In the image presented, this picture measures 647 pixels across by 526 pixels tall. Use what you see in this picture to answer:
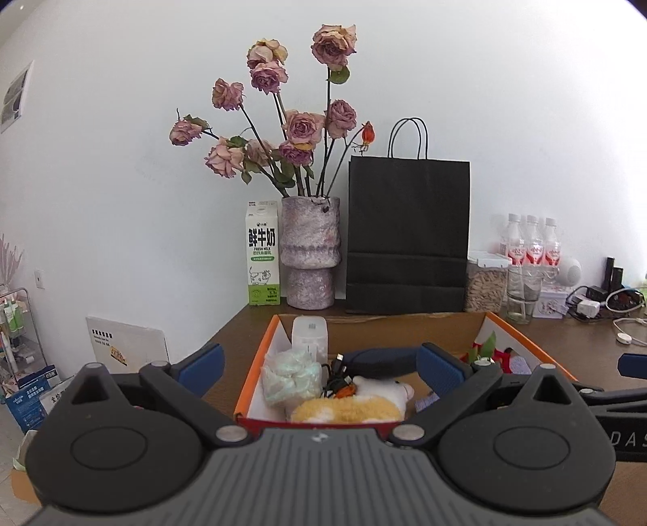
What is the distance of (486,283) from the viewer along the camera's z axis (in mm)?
594

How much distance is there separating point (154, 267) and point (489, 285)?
2.983 ft

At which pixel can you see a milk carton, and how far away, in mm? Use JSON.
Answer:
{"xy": [263, 259], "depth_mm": 666}

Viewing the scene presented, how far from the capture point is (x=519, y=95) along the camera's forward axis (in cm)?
57.8

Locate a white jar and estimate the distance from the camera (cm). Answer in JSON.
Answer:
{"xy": [309, 338], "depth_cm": 33.7}

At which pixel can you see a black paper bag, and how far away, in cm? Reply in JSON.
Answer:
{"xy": [409, 239], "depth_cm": 60.1}

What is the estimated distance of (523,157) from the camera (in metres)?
0.616

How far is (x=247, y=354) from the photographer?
0.462m

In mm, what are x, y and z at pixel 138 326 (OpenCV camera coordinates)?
(-624, 190, 882)

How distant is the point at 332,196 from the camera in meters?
0.701

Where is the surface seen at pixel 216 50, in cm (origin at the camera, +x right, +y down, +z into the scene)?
(-29.9, -62.6, 65.6)

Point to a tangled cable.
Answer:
(338, 380)

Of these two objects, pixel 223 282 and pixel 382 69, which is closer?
pixel 382 69

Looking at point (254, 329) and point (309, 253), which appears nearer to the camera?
point (254, 329)

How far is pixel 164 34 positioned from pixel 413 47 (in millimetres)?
771

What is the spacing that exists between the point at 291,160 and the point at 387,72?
0.376 meters

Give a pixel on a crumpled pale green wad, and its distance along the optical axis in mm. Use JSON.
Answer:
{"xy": [291, 376], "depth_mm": 275}

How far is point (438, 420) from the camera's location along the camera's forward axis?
63mm

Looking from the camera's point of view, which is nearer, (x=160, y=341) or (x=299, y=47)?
(x=299, y=47)

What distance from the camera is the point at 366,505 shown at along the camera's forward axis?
3.9cm

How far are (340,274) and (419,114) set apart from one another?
17.22 inches

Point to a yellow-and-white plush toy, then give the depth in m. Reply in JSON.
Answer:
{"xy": [352, 405], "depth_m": 0.249}

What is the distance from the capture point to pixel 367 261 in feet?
2.029
